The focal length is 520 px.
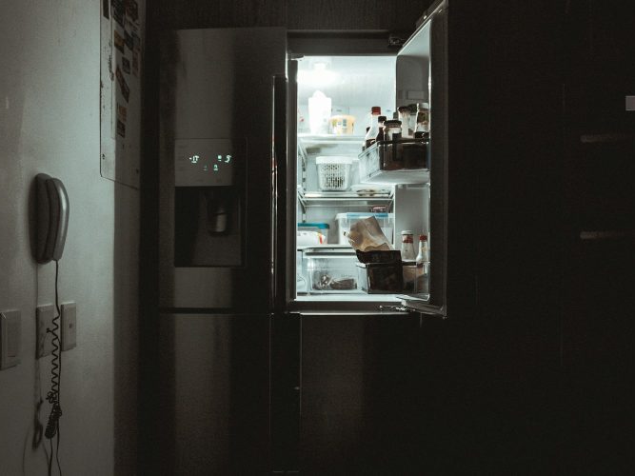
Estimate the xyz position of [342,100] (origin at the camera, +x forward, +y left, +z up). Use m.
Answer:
(2.46, -0.12, 0.65)

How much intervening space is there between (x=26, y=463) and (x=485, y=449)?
1.14m

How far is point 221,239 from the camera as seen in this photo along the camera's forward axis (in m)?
1.92

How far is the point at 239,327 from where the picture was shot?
1866mm

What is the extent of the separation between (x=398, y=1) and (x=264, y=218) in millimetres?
973

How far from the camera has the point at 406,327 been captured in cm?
198

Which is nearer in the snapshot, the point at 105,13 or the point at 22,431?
the point at 22,431

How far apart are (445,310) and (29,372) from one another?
1023 millimetres

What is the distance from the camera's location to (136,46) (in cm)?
190

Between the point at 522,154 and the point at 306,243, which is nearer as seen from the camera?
the point at 522,154

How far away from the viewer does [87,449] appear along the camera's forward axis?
151cm

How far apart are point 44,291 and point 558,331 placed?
4.53 ft

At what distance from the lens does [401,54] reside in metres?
1.93

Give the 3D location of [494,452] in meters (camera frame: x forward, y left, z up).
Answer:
(1.42, -0.49, -0.59)

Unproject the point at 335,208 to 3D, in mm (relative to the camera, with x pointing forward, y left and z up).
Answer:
(2464, -86, 142)

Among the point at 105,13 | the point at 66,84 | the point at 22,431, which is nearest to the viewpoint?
the point at 22,431

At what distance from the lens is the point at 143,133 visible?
1955 mm

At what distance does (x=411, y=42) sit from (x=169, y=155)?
943mm

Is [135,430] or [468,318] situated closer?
[468,318]

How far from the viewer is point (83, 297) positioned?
1.48 metres

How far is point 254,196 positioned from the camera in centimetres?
187

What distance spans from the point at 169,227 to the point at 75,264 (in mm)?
509

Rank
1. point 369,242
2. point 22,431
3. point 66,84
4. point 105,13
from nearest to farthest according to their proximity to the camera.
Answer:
point 22,431 < point 66,84 < point 105,13 < point 369,242
